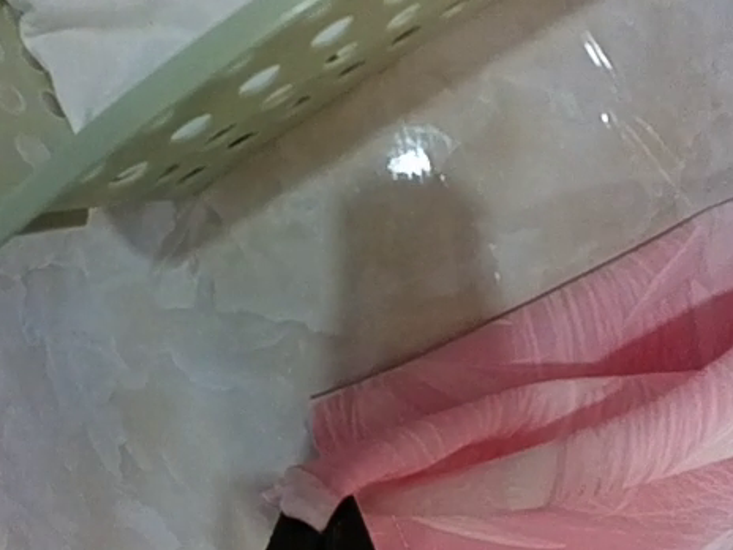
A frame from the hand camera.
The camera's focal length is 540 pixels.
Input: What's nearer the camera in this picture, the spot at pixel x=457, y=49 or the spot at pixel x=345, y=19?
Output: The spot at pixel x=345, y=19
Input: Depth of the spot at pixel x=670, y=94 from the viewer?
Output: 13.0 cm
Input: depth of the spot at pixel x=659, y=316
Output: 13.7 cm
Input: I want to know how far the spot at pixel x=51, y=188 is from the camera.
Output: 6.3 cm
